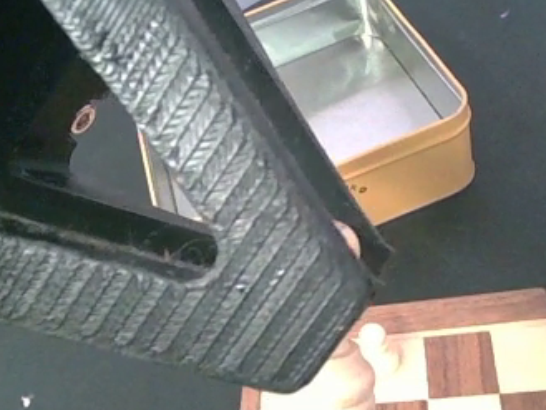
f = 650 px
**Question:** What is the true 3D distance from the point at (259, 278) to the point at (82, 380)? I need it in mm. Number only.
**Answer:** 330

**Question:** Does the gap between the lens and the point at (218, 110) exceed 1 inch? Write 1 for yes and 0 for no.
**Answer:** 1

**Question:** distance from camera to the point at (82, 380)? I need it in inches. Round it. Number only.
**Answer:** 14

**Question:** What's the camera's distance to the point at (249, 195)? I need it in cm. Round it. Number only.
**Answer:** 6

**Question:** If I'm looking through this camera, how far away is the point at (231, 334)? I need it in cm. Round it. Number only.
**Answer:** 7

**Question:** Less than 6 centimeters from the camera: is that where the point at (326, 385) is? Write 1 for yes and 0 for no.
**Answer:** 0

